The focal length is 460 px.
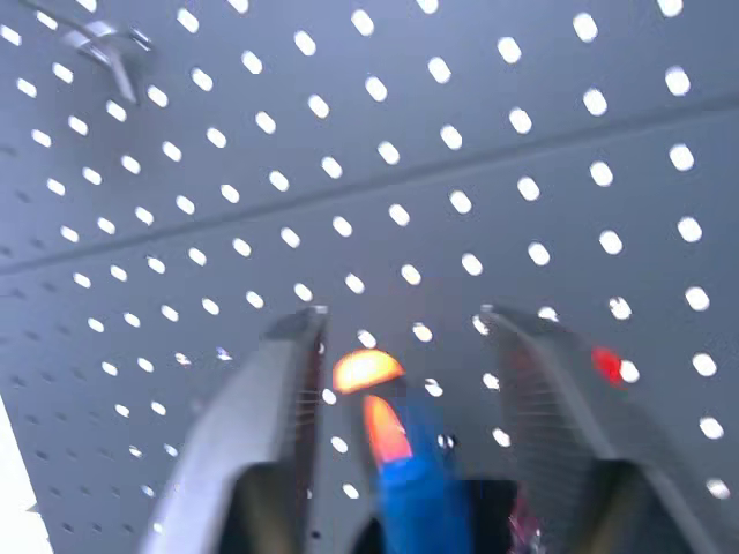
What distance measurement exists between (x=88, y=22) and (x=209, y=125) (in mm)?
68

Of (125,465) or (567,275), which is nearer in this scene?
(567,275)

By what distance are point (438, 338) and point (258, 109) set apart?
0.112 metres

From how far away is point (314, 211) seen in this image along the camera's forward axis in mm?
179

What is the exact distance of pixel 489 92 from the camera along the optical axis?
0.152 metres

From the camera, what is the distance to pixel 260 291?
0.194 metres

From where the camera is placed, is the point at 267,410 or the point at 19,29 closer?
the point at 267,410

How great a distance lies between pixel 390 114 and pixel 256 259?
80 millimetres

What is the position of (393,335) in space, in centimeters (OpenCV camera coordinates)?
(0.9, 2.2, 18.0)

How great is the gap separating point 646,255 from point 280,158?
134mm

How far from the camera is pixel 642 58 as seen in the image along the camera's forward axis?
0.451ft

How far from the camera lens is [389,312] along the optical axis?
0.179 metres

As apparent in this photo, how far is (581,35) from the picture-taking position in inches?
5.54

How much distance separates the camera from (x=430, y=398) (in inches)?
7.09

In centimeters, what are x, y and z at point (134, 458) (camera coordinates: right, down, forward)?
(-12.0, 9.2, 23.0)

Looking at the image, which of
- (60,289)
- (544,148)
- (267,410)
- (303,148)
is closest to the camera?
(267,410)

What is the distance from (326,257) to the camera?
183 millimetres

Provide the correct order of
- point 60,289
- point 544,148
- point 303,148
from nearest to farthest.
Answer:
point 544,148
point 303,148
point 60,289

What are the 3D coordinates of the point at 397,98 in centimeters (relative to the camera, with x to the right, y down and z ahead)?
(1.0, -6.4, 16.0)

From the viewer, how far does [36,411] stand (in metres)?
0.245

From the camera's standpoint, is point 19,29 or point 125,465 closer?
point 19,29

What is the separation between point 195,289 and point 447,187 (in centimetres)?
11.8

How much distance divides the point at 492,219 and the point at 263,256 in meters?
0.093
